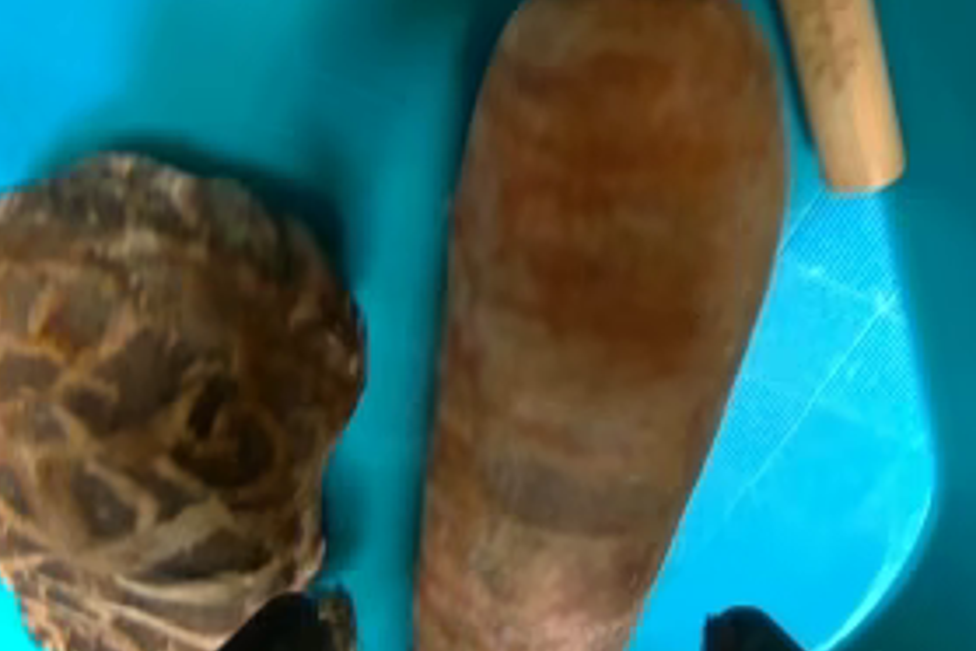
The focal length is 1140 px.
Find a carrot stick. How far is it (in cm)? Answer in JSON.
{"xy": [613, 225], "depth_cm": 8.1}
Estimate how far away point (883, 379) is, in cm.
11.6
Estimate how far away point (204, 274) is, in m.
0.094
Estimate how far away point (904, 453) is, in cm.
12.0
